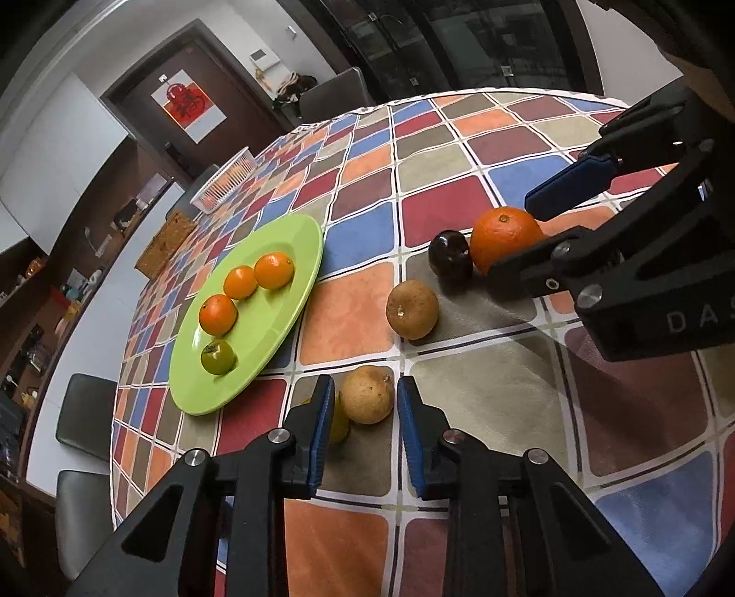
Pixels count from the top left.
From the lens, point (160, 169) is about 144.4 cm away.
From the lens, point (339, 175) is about 32.9 cm away.
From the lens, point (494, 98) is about 26.5 cm away.
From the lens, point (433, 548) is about 8.2 cm away.
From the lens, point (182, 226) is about 76.6 cm away.
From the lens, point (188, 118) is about 151.5 cm away.
